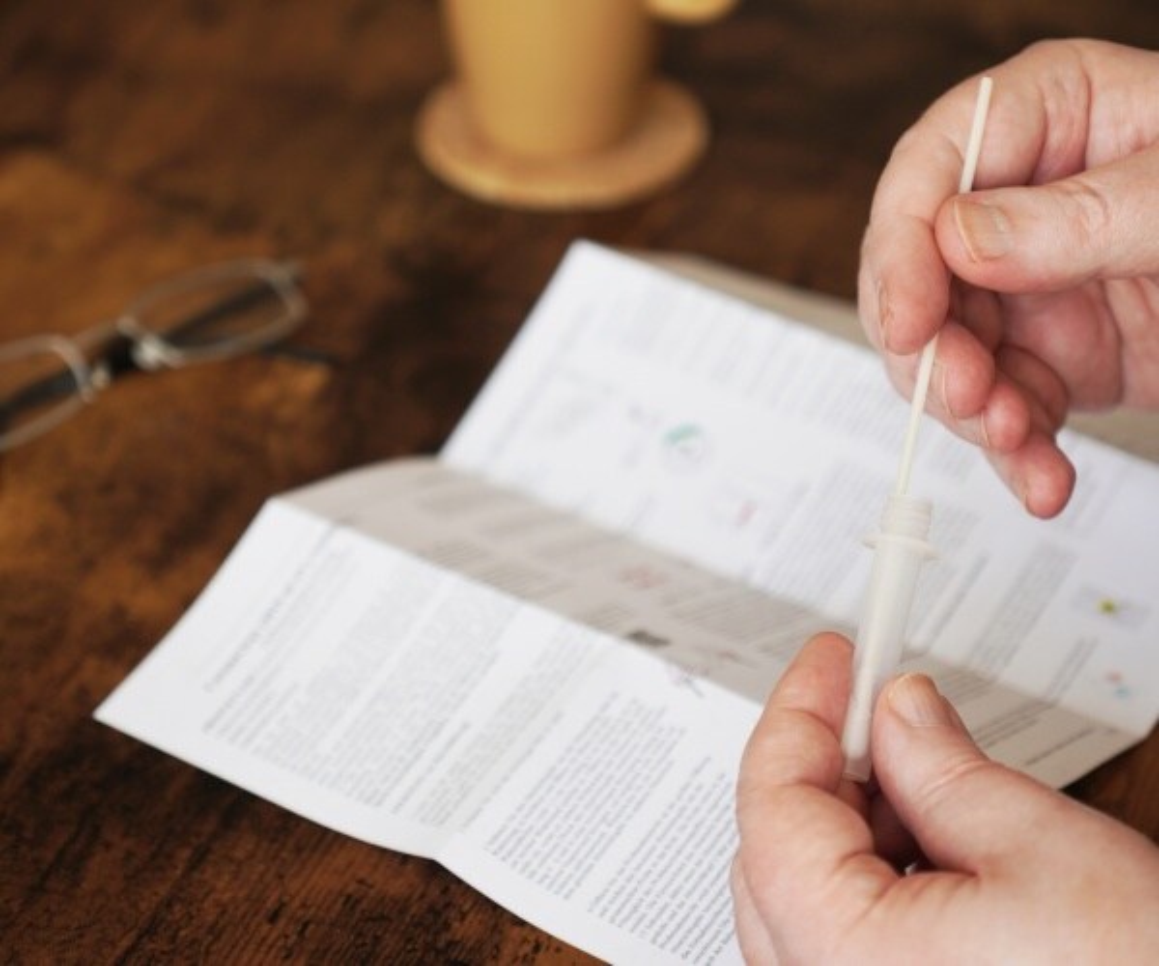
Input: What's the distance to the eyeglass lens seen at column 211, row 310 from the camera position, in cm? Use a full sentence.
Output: From the viewpoint of this photo, the eyeglass lens seen at column 211, row 310 is 80 cm away.
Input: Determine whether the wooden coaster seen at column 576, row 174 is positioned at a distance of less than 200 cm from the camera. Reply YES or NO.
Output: YES.
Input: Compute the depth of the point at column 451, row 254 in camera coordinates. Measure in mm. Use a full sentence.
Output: In camera coordinates, the point at column 451, row 254 has a depth of 828 mm.
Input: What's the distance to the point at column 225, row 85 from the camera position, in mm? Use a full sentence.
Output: The point at column 225, row 85 sits 921 mm from the camera.
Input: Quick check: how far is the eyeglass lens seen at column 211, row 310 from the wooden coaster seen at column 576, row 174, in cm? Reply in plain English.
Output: Straight-line distance, the eyeglass lens seen at column 211, row 310 to the wooden coaster seen at column 576, row 174: 14 cm.
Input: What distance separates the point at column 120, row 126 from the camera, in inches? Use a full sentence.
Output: From the lens, the point at column 120, row 126 is about 35 in away.
